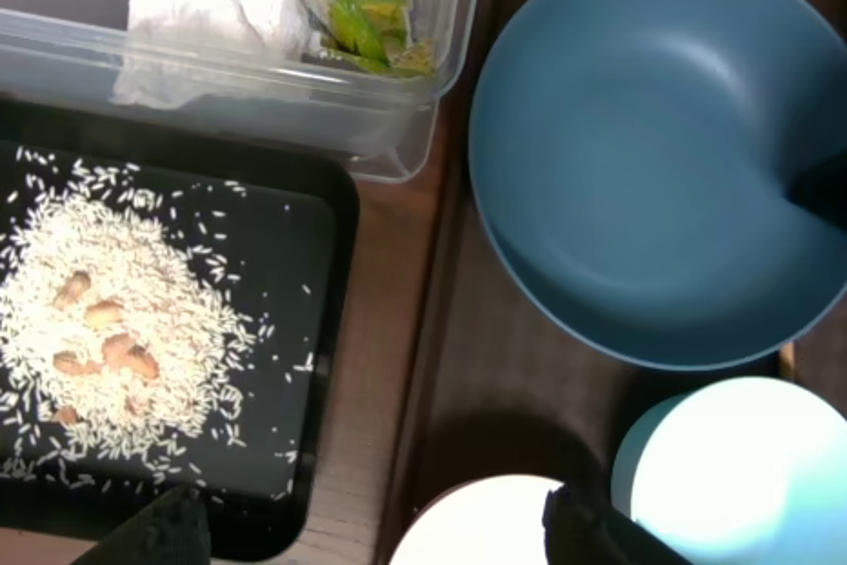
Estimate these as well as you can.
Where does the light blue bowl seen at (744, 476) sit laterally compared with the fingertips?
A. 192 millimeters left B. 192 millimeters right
B.
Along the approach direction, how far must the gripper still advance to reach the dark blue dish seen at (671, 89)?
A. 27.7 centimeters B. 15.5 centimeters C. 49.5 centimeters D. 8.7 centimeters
A.
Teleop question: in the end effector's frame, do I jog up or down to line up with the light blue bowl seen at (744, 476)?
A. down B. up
A.
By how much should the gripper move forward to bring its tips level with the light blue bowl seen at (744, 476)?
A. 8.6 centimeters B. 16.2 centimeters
B.
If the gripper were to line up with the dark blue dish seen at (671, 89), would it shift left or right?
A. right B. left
A.
